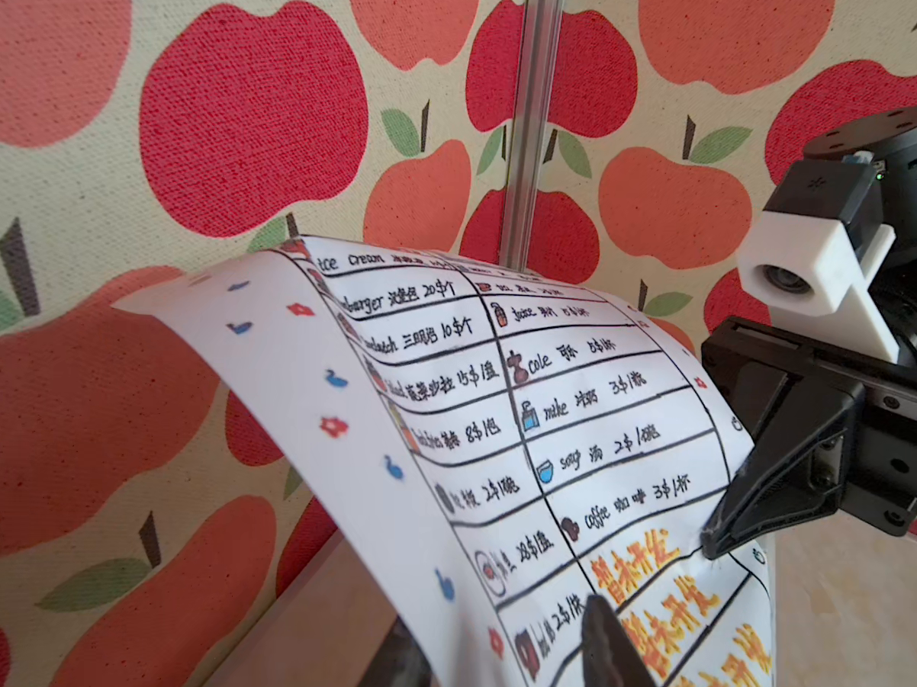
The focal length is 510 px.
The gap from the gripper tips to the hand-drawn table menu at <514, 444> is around 5.8 cm.
